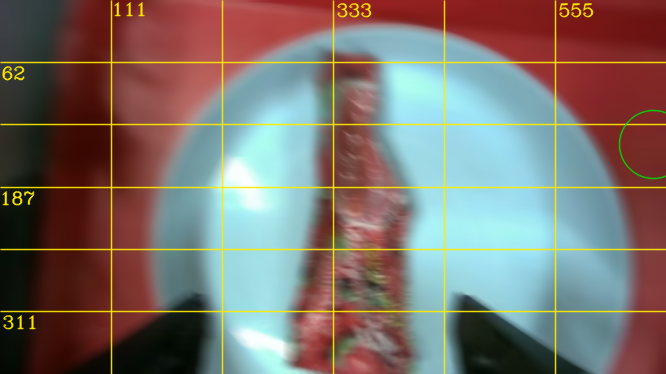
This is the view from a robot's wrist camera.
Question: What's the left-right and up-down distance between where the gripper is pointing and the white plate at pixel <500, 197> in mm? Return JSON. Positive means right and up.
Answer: {"right_mm": 67, "up_mm": 12}

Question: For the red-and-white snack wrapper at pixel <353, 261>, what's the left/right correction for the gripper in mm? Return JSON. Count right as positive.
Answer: {"right_mm": 10}

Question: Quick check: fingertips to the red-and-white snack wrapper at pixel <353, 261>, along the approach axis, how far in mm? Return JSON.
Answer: {"estimate_mm": 42}

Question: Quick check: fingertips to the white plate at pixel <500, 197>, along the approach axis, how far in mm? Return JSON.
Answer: {"estimate_mm": 47}

